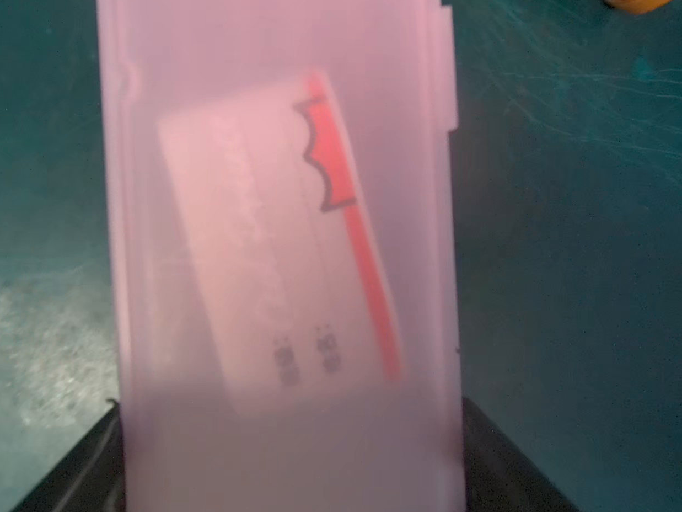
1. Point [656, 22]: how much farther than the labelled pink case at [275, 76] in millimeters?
Roughly 159 millimeters.
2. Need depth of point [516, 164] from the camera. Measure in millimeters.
I'd say 206 millimeters.
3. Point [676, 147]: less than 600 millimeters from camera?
yes
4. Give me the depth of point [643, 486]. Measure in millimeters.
It's roughly 232 millimeters from the lens.
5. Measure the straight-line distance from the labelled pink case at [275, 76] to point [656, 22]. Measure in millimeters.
Looks like 263 millimeters.
